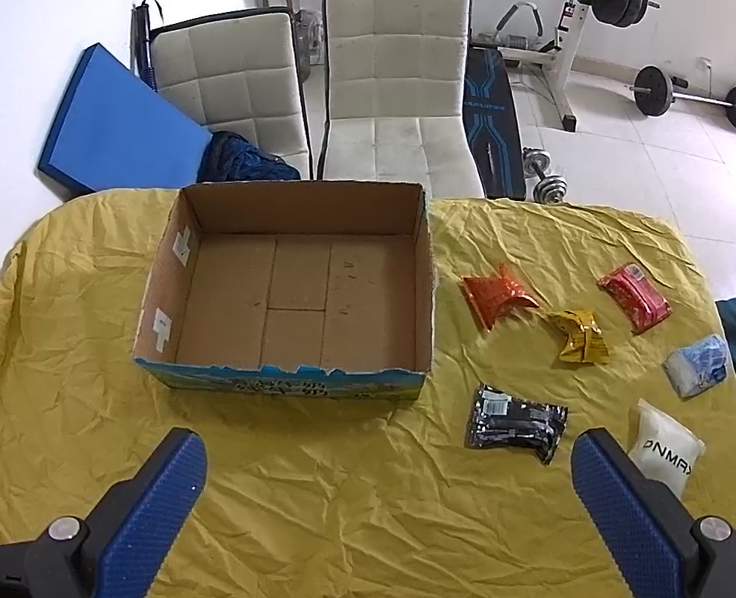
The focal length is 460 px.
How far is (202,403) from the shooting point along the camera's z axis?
0.526 meters

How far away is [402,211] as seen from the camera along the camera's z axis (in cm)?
59.6

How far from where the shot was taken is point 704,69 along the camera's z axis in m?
1.912

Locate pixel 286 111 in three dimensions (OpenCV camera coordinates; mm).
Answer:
(-205, -466, 1062)

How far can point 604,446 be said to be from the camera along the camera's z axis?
10.0cm

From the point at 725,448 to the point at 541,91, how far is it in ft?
6.621

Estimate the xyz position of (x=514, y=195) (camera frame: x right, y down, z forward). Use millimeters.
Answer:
(507, -360, 1510)

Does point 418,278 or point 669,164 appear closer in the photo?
point 418,278

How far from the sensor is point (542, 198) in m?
1.556

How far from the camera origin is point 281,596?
422 mm

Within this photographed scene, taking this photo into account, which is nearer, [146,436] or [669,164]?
[146,436]

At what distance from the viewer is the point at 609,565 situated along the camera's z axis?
0.422 m

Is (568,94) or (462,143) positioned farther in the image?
(568,94)

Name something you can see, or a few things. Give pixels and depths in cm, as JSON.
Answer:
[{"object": "cardboard box", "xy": [287, 288], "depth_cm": 60.1}, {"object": "yellow tablecloth", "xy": [309, 501], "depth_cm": 47.7}]

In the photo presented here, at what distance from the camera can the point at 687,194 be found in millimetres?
1680

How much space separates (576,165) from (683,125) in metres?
0.963

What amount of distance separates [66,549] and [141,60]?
1.114m

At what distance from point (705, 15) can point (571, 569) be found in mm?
2693
